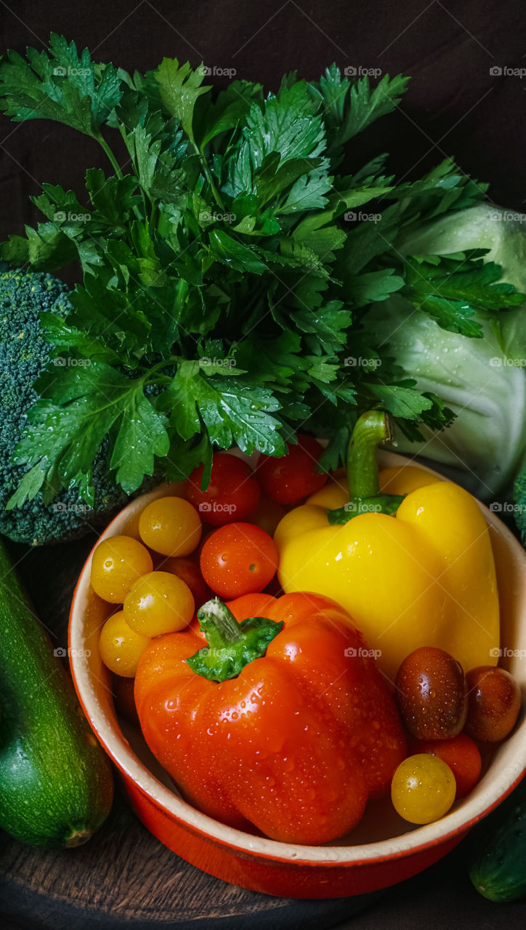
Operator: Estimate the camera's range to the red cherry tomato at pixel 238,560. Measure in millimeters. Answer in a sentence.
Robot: The camera is separated from the red cherry tomato at pixel 238,560 by 422 mm.
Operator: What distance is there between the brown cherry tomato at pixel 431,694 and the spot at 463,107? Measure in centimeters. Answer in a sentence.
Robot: distance from the brown cherry tomato at pixel 431,694 to the spot at 463,107 is roughly 25.1 cm
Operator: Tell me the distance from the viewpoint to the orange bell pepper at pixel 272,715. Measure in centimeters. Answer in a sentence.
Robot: In camera coordinates, the orange bell pepper at pixel 272,715 has a depth of 37.0 cm.
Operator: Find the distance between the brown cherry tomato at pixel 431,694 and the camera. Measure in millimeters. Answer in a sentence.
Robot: The brown cherry tomato at pixel 431,694 is at a depth of 392 mm.
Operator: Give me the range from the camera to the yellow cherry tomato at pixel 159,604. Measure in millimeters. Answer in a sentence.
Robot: The range from the camera to the yellow cherry tomato at pixel 159,604 is 409 mm.
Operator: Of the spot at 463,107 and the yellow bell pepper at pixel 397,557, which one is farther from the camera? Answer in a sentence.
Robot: Of the yellow bell pepper at pixel 397,557 and the spot at 463,107, the one farther from the camera is the spot at 463,107.
